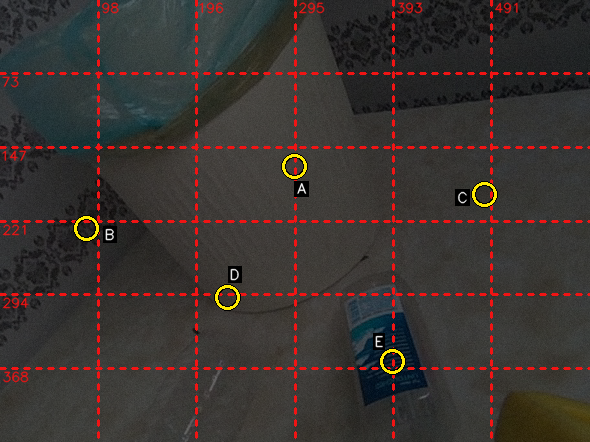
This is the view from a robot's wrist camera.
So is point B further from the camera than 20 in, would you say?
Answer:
Yes
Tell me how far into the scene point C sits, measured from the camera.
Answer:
19.5 in
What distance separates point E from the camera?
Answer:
12.9 in
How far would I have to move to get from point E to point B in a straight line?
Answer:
19.8 in
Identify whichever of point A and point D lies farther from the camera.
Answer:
Point D
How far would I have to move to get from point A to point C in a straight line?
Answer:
7.8 in
